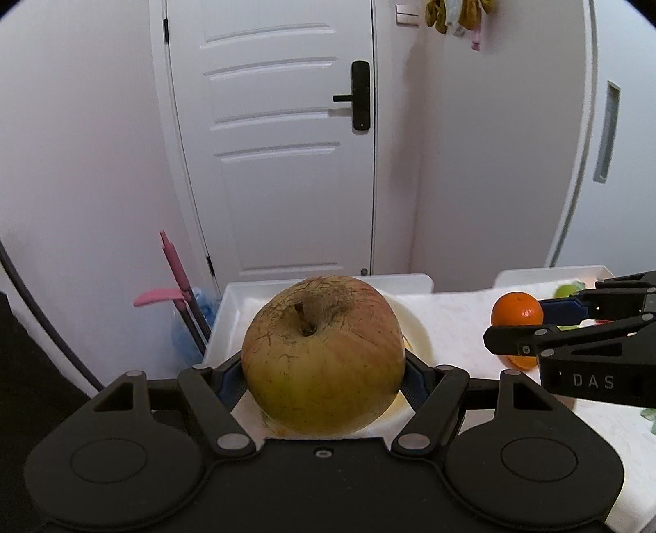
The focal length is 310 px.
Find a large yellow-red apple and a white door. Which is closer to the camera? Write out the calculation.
Large yellow-red apple: pixel (324, 355), depth: about 10.1 cm
White door: pixel (279, 144), depth: about 106.5 cm
Depths: 10.1 < 106.5
Closer to the camera: large yellow-red apple
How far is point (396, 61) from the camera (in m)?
0.870
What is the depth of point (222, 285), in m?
1.463
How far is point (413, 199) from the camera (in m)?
1.224
